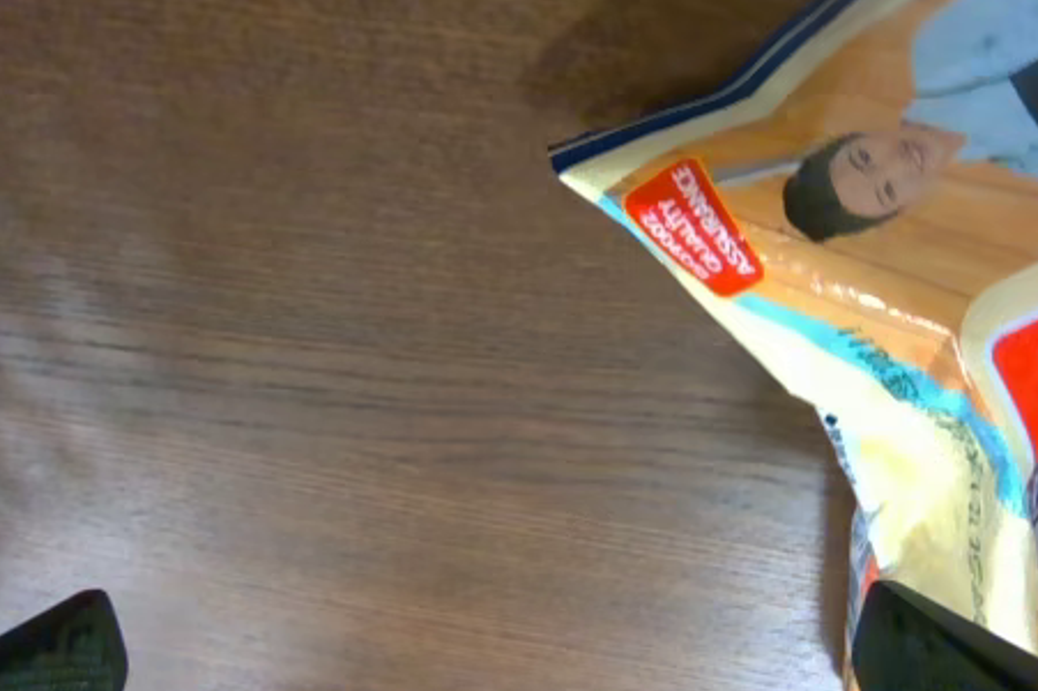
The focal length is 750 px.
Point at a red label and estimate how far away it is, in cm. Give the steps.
Location: (673, 203)
Edges: (655, 175), (734, 294)
Size in pixels = √((734 - 655)² + (294 - 175)²) = 143 px
True size ≈ 2.8 cm
Depth = focal length × true size / size in pixels = 750 × 2.8 / 143 = 14.7 cm
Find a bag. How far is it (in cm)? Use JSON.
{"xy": [930, 203], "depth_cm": 13.4}
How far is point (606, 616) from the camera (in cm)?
23.6
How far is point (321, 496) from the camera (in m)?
0.230
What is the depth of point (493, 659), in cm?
25.1
